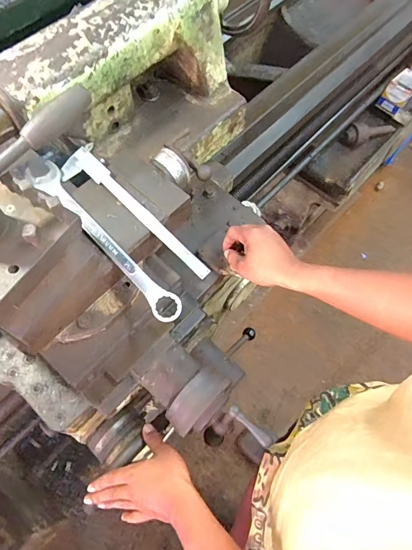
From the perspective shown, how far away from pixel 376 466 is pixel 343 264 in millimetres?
1513

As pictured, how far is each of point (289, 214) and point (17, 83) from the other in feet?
4.02

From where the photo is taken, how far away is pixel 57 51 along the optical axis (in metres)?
0.57

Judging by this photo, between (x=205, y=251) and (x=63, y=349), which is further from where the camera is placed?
(x=205, y=251)

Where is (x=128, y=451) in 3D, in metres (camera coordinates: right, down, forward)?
(-0.118, 0.270, 0.611)

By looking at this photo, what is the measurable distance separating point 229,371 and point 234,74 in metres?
0.79

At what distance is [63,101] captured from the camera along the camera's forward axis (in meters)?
0.39

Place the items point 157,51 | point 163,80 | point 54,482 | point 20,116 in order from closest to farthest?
1. point 20,116
2. point 157,51
3. point 163,80
4. point 54,482

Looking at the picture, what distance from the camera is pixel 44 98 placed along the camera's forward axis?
559 millimetres

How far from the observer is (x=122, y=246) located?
1.856 ft

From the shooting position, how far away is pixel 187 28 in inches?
26.43

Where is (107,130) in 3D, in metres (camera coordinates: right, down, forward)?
(-0.176, -0.258, 0.714)

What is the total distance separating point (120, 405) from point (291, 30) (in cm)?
115.4

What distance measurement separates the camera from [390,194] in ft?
6.04

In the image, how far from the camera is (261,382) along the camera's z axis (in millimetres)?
1488

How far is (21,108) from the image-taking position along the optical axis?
548 millimetres

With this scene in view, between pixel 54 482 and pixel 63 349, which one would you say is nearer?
pixel 63 349

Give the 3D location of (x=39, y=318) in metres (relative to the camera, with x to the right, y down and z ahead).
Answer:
(-0.205, 0.053, 0.493)

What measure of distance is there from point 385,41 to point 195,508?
1.16m

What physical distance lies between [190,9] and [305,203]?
1008mm

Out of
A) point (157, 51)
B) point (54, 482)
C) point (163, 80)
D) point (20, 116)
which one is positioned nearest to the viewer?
point (20, 116)

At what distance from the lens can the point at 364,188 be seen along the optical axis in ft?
6.05
